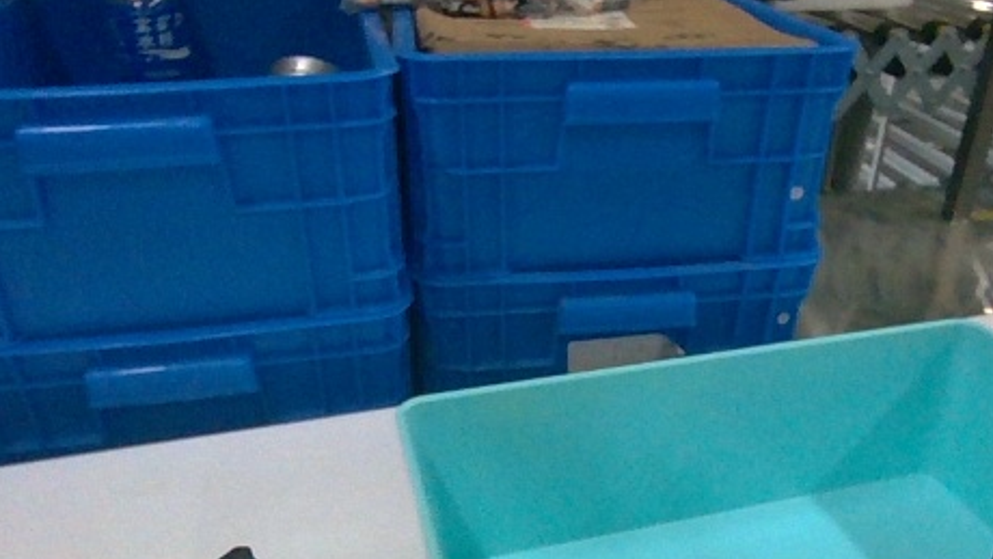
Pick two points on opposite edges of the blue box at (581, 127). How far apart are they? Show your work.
Physical span ~ 30.3 cm
Edge pixels: (406, 139), (831, 112)
Span in the image = sqrt((831 - 406)**2 + (139 - 112)**2) = 426 px
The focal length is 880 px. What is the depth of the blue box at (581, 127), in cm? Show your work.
Distance = focal length * physical span / span in the image = 880 * 30.3 / 426 = 62.6 cm
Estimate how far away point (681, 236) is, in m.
0.650
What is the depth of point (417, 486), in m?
0.345
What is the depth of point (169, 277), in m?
0.545
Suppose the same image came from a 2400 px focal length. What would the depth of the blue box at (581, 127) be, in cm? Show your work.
Distance = focal length * physical span / span in the image = 2400 * 30.3 / 426 = 170.7 cm
